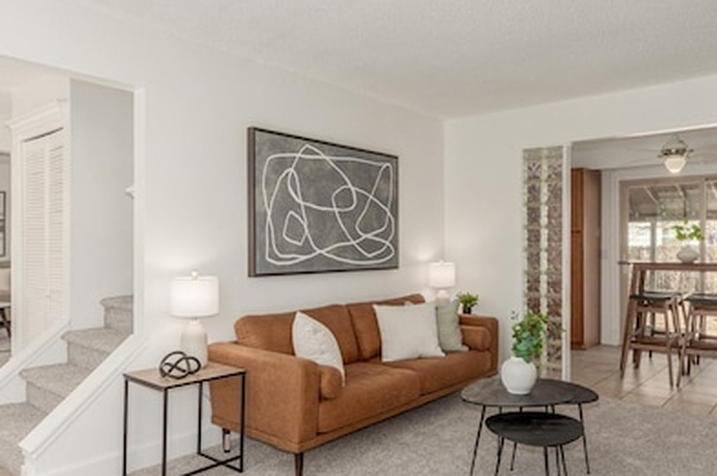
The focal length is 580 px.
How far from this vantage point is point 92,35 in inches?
129

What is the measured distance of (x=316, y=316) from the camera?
13.7ft

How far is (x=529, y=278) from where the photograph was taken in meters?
5.18

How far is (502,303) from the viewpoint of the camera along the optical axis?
533 cm

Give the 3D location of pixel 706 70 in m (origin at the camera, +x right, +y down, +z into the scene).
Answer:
(2.52, -1.21, 3.96)

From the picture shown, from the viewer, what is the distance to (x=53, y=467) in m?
3.08

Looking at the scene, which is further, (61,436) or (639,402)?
(639,402)

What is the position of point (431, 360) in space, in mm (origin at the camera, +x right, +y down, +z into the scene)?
(551, 905, 4244)

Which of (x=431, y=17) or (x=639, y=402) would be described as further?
(x=639, y=402)

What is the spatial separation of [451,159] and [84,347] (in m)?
3.60

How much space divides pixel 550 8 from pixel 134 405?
3.21 metres

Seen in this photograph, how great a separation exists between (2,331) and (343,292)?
5778mm

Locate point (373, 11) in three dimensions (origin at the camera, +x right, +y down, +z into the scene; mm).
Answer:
(89, -1241, 3179)

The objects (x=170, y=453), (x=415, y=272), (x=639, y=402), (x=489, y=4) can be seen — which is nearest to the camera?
(x=489, y=4)

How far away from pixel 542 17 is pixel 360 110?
200cm

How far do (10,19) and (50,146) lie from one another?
187 cm

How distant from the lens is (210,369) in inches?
133

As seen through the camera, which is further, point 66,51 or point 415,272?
point 415,272

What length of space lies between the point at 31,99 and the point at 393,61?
117 inches

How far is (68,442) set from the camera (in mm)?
3146

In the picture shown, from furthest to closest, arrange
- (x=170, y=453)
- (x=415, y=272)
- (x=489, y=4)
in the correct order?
(x=415, y=272) > (x=170, y=453) > (x=489, y=4)

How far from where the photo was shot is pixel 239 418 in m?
3.42

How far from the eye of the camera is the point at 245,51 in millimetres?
3920
